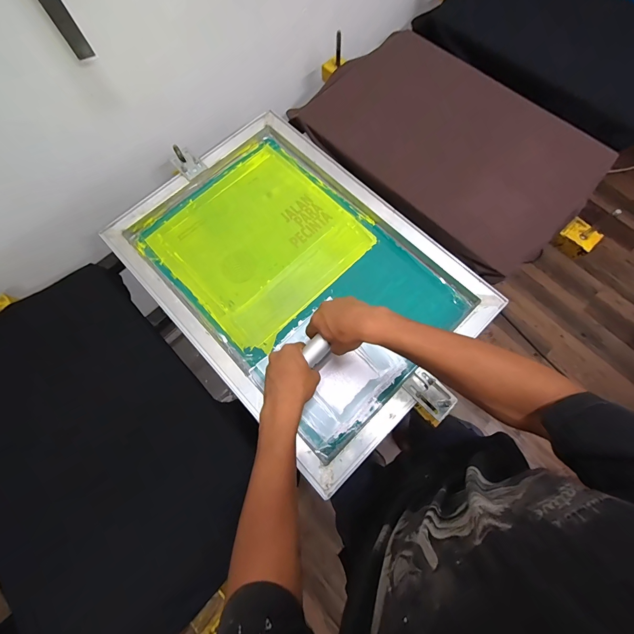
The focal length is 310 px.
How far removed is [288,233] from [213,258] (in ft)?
0.544

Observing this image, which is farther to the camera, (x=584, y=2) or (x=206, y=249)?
(x=584, y=2)

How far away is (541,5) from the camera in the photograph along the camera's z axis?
3.126ft

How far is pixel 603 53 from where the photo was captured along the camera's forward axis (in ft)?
3.083

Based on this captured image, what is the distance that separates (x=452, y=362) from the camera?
13.65 inches

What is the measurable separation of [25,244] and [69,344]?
275mm

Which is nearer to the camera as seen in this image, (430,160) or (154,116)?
(154,116)

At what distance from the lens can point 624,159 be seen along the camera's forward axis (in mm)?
1674

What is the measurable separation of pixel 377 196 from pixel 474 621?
2.072 feet

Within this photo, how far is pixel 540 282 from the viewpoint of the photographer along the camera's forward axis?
1.483m

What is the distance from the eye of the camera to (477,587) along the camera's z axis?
0.190 metres

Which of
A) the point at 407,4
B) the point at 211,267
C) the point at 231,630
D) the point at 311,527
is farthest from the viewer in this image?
the point at 311,527

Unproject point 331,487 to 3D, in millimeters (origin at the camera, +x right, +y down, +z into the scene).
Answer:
(23, 266, 482)

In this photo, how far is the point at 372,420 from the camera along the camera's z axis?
511mm

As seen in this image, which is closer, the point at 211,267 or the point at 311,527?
the point at 211,267

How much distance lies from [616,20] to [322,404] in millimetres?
1345

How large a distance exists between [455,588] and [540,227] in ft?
2.423

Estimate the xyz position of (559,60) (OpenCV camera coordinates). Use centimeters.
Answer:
(80.1, -84.6, 101.9)

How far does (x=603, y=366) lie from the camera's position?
1.374 meters

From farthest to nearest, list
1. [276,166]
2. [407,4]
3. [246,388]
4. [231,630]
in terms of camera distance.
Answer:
[407,4] → [276,166] → [246,388] → [231,630]

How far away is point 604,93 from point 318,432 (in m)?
1.392

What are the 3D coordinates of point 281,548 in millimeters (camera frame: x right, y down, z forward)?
(-34, 224, 299)

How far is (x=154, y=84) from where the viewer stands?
2.185 ft
